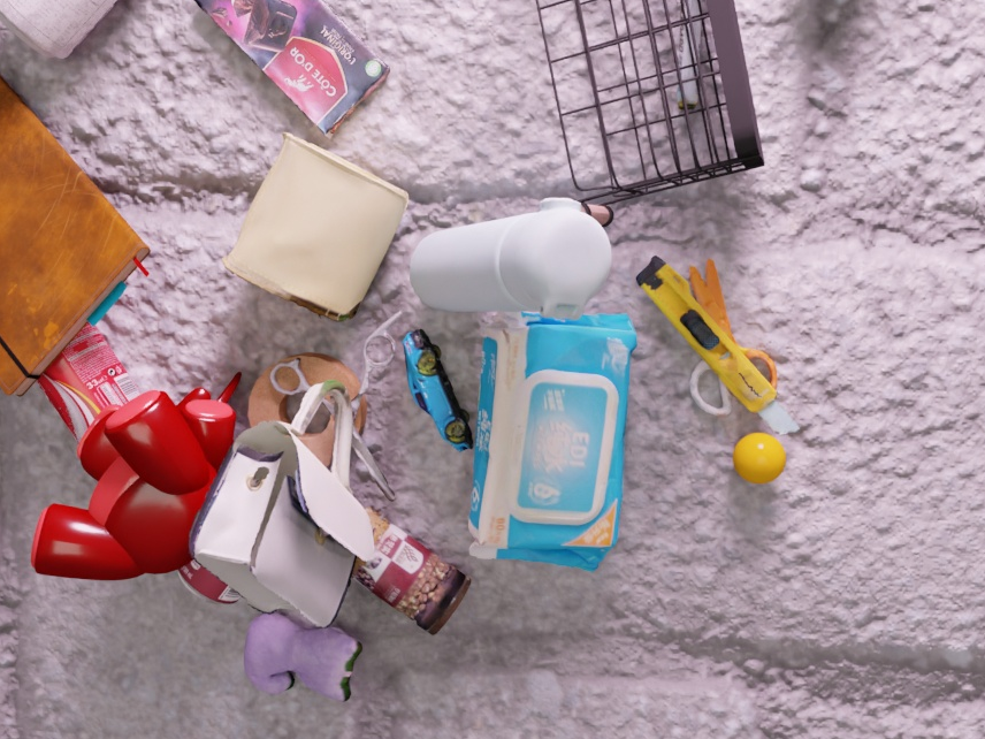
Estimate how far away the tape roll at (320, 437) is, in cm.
86.7
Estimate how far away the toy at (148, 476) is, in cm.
79.7
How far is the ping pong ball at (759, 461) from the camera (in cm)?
82.8
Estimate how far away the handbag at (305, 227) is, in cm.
82.3
